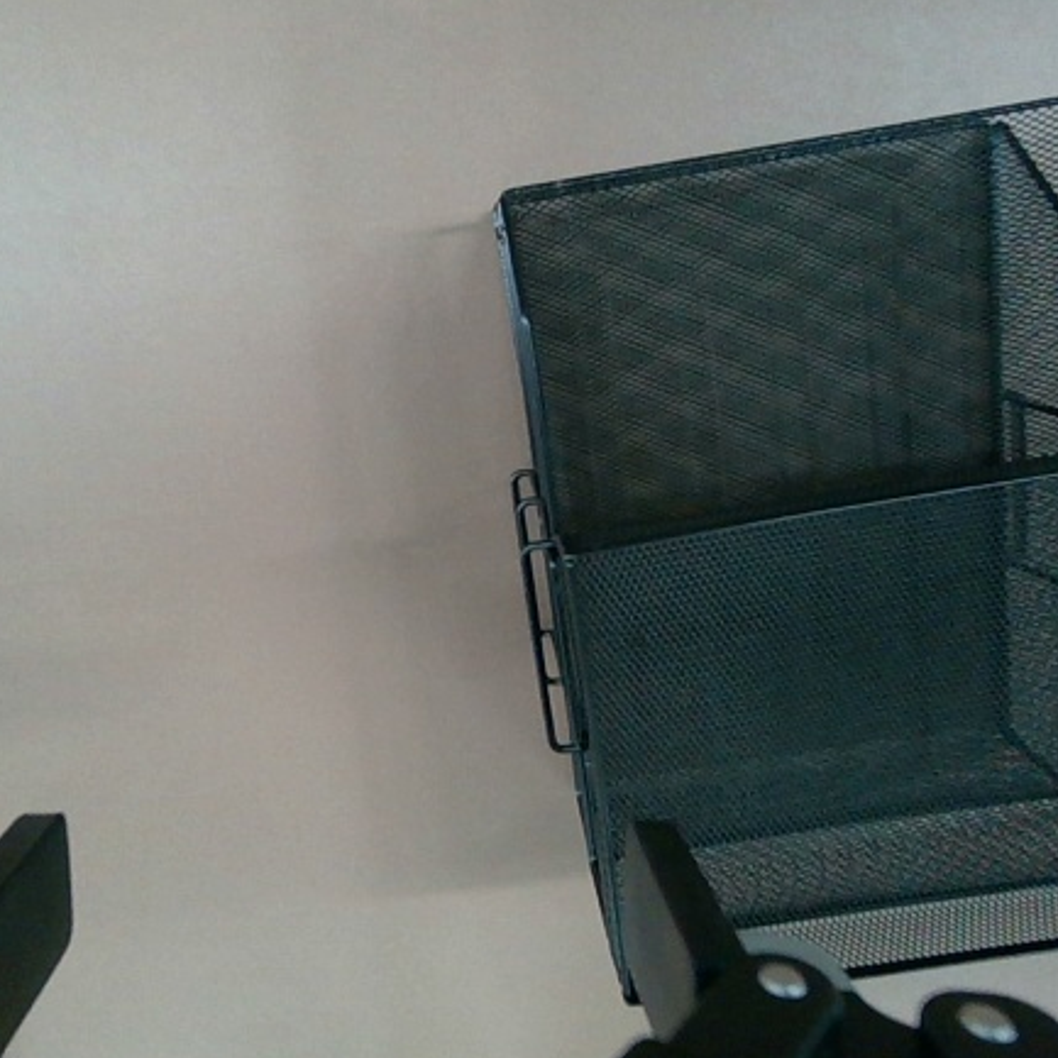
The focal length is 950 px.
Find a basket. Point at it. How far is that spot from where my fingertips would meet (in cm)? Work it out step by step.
Where the fingertips would meet: pixel (356, 844), depth ≈ 16.4 cm
Basket: pixel (805, 643), depth ≈ 50.7 cm
Ahead = object depth - fingertip depth = 50.7 - 16.4 = 34.3 cm
Right of the fingertips ≈ 21.8 cm
Down from the fingertips ≈ 1.8 cm
Distance = √(ahead² + right² + down²) = √(34.3² + 21.8² + 1.8²) = 40.7 cm
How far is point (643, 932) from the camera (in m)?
0.137
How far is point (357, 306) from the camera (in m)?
0.477
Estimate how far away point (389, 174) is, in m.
0.462
